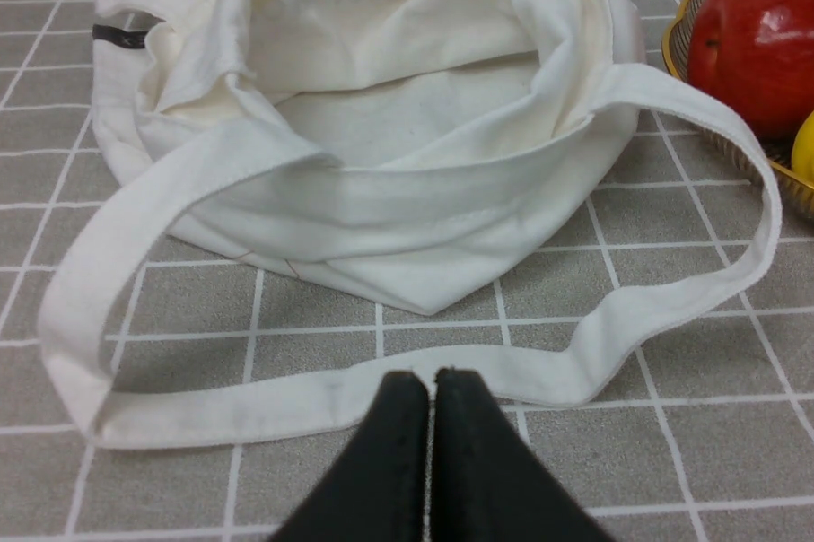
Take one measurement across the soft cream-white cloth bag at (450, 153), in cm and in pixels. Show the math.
Real span ≈ 19.6 cm
Endpoints: (118, 191), (740, 121)
Apparent span = √((740 − 118)² + (191 − 121)²) = 626 px
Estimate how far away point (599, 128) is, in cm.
30.2
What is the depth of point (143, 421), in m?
0.270
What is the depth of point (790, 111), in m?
0.353
